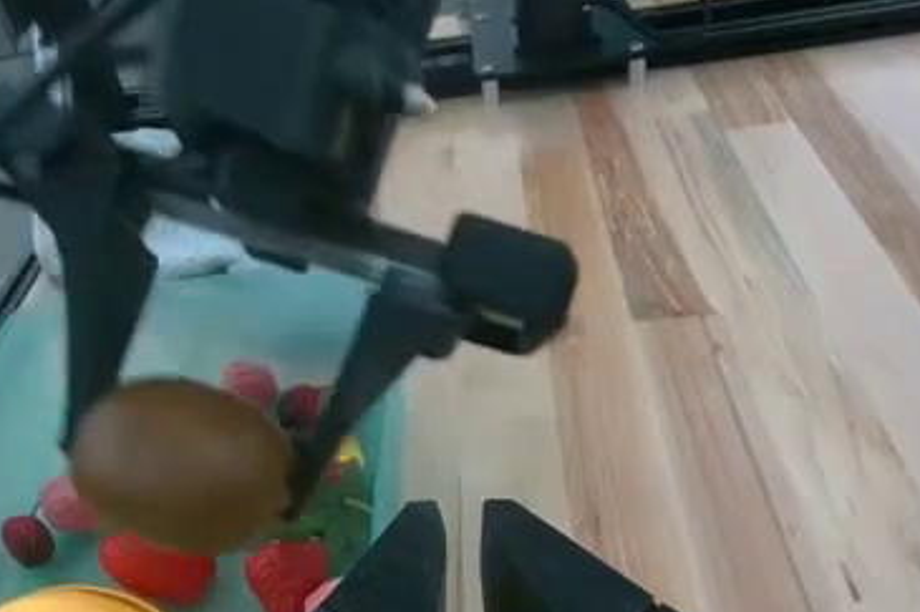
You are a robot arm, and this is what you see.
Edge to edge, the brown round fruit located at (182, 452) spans 6.4 cm.
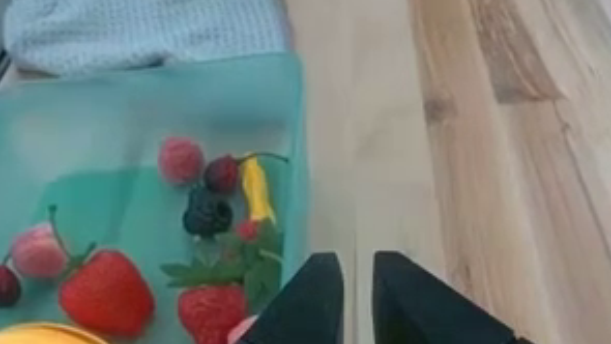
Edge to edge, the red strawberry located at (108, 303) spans 4.3 cm.
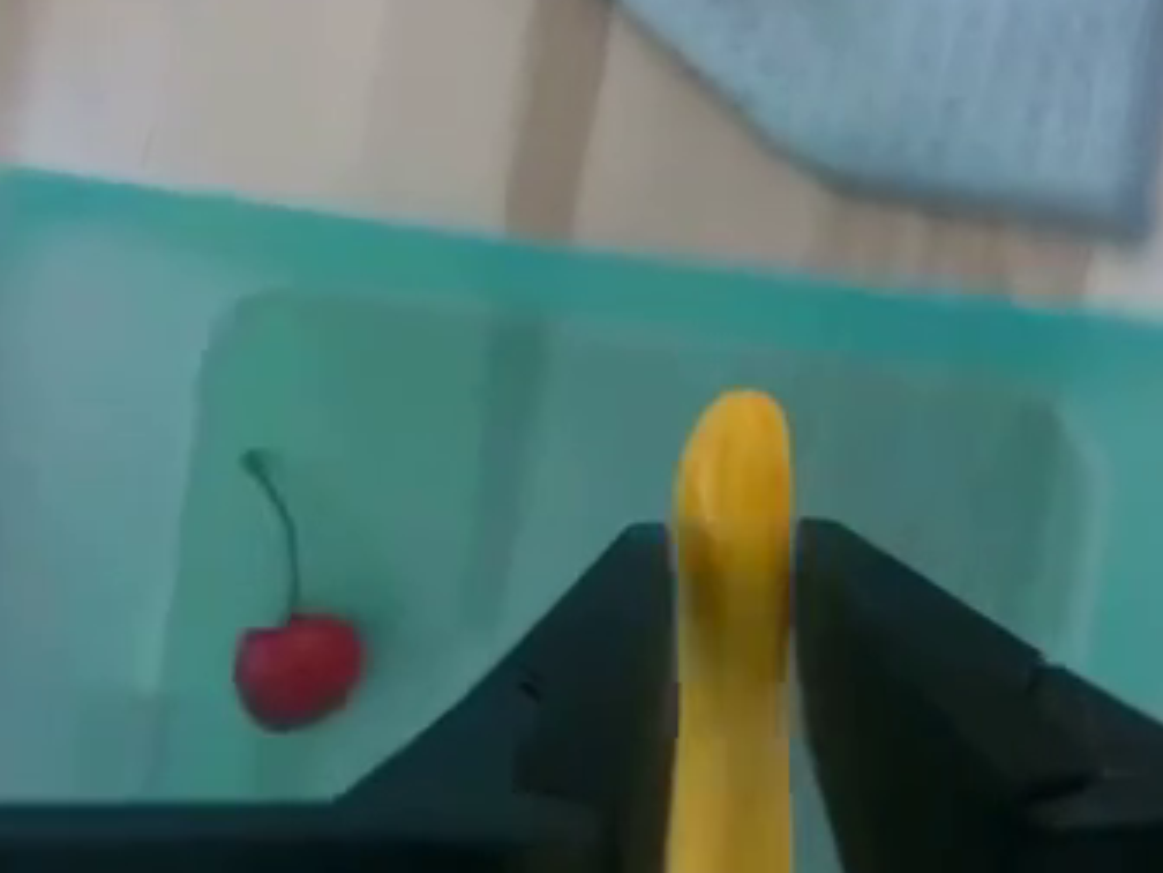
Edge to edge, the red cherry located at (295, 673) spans 2.4 cm.
